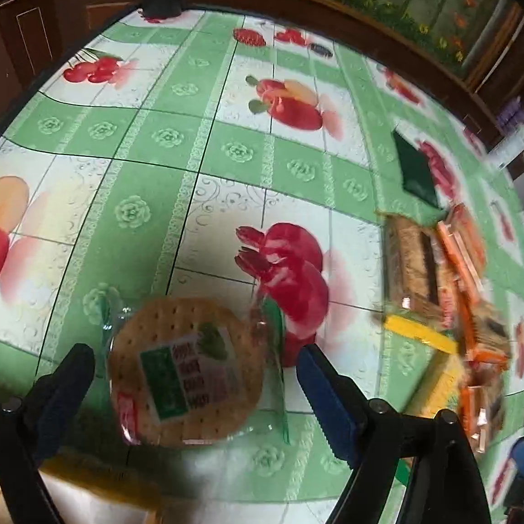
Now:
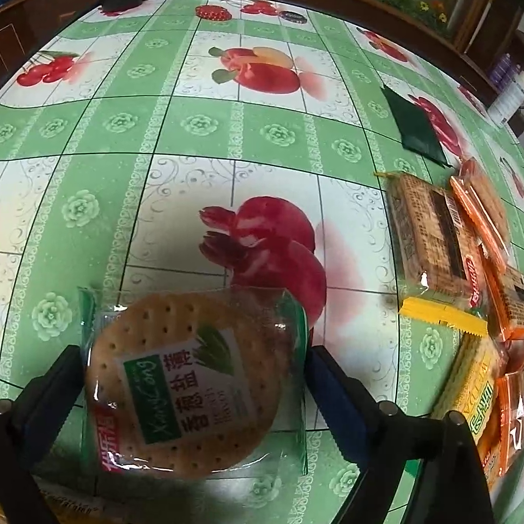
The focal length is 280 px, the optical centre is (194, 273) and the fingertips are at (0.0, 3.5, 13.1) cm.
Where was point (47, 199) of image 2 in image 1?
[100, 198]
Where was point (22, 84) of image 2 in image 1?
[69, 80]
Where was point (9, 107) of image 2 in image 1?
[56, 101]
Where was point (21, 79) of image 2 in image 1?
[67, 74]
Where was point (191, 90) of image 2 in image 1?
[230, 117]
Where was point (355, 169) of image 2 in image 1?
[360, 206]
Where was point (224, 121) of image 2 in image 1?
[258, 151]
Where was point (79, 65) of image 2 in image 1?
[124, 70]
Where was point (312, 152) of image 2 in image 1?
[327, 189]
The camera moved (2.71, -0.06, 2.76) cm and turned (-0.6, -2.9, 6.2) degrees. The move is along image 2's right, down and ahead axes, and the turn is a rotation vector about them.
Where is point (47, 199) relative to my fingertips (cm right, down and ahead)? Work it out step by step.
In image 1: (100, 198)
Lens distortion: too large to triangulate
Depth ~ 13.7 cm
Right of the camera ~ -8.2 cm
Down from the camera ~ -4.1 cm
From the fingertips = (right, down, depth) - fingertips = (-8.2, -4.1, 13.7) - (0.0, 3.5, 13.1) = (-8.2, -7.6, 0.6) cm
Would the fingertips close on that exact spot? no
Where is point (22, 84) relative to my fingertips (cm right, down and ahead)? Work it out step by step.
In image 1: (69, 80)
Lens distortion: too large to triangulate
Depth ~ 17.2 cm
Right of the camera ~ -15.3 cm
Down from the camera ~ -16.8 cm
From the fingertips = (right, down, depth) - fingertips = (-15.3, -16.8, 17.2) - (0.0, 3.5, 13.1) = (-15.3, -20.3, 4.1) cm
Would the fingertips close on that exact spot? no
